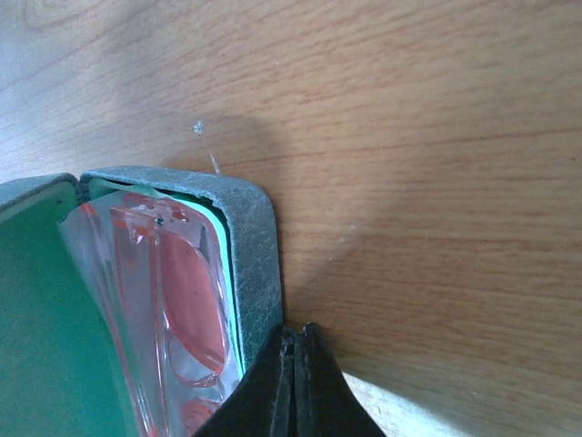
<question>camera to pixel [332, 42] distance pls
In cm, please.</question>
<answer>6.6 centimeters</answer>
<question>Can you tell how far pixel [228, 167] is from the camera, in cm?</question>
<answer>9.5 centimeters</answer>
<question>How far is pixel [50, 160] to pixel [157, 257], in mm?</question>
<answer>126 millimeters</answer>
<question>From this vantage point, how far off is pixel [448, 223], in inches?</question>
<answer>2.5 inches</answer>
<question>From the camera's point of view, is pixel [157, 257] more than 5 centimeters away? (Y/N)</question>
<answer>Y</answer>
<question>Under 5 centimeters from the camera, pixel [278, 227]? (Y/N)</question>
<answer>N</answer>
